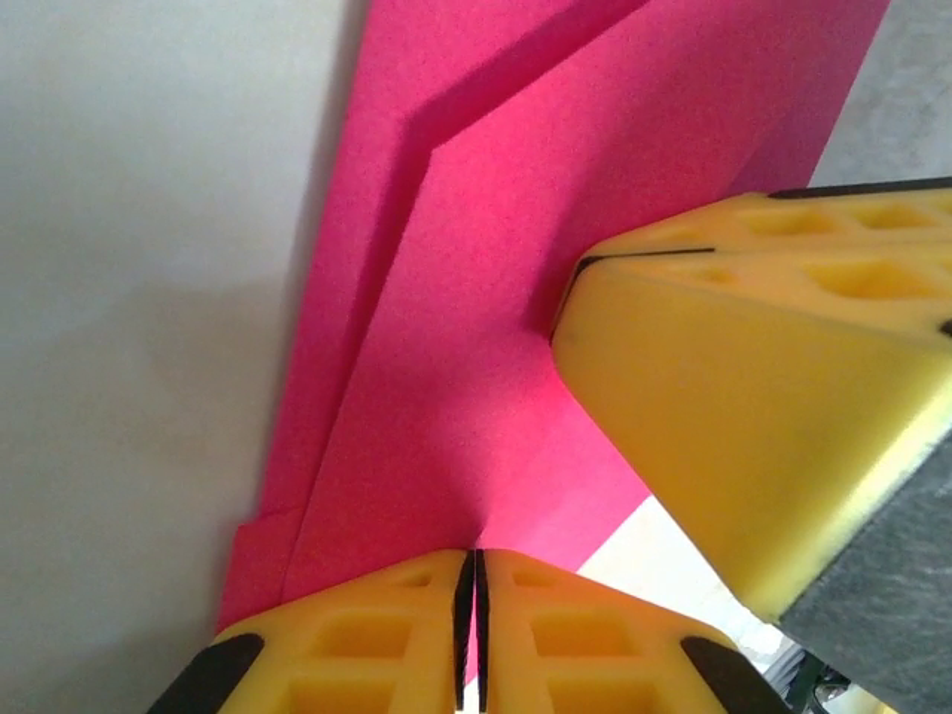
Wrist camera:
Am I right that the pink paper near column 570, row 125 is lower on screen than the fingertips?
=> Nope
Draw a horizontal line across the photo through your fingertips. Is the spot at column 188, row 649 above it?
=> Nope
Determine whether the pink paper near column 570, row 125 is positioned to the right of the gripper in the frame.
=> Yep
